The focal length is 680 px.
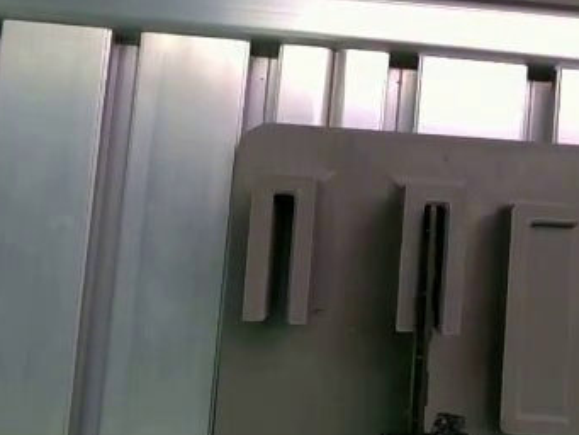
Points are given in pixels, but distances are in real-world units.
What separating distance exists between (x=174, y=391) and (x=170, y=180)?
0.058m

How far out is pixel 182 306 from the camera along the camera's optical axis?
0.630ft

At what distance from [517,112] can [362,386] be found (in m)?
0.086

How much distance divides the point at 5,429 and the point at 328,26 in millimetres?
143

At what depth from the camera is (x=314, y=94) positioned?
0.189 m

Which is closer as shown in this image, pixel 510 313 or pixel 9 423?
pixel 510 313

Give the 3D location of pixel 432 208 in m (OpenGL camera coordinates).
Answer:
(0.036, 0.002, -0.167)

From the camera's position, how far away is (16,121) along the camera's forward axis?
0.196m

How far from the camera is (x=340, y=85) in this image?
188mm

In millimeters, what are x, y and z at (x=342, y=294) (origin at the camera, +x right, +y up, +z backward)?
(15, -21, -183)

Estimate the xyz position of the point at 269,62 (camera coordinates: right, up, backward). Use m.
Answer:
(-0.006, 0.045, -0.193)

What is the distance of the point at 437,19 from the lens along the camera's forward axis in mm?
185

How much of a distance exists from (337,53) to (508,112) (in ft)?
0.169

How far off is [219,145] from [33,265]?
2.42 inches

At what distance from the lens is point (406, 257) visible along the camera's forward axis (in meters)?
0.168

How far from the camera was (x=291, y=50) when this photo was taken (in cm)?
18.9

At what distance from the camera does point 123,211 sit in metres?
0.194

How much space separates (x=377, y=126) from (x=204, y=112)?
49 millimetres

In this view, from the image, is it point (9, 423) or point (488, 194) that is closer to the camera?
point (488, 194)

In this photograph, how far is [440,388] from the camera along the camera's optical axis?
18.0 centimetres

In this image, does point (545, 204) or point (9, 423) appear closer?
point (545, 204)
